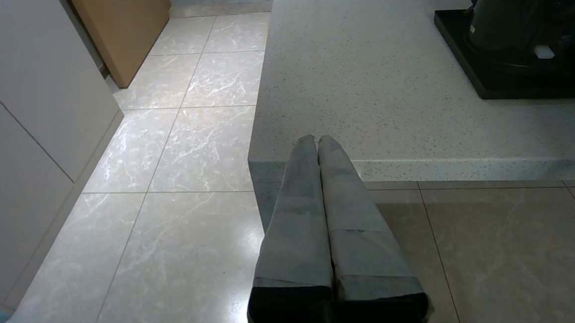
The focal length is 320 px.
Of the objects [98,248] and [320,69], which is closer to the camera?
[320,69]

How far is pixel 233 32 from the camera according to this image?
2.642 metres

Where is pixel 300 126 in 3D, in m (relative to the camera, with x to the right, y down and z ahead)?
(0.017, -0.045, 0.428)

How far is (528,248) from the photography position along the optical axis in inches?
47.91

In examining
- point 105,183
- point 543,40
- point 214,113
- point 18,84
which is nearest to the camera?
point 543,40

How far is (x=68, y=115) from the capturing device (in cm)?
144.5

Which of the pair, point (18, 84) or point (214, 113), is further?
point (214, 113)

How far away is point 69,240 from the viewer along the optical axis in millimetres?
1345

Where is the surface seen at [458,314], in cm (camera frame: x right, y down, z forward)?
(57.7, 51.5, 108.3)

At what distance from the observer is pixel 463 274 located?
1.172m

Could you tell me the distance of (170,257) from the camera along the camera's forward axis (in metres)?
1.262

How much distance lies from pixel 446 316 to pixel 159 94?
1930 millimetres

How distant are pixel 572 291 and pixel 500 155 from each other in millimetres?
1125

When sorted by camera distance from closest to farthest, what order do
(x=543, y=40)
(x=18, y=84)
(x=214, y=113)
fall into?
(x=543, y=40) → (x=18, y=84) → (x=214, y=113)

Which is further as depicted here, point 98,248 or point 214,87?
point 214,87

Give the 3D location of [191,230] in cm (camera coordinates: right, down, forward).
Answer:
(-39.8, 28.7, 134.2)

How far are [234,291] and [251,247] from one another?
0.582ft

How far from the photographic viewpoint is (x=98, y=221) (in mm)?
1400

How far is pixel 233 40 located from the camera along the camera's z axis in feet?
8.383

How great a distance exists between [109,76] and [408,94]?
224.0 cm

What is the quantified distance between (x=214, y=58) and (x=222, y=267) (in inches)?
64.97

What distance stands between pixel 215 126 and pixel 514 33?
5.049ft

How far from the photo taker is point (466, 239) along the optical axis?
1.258m
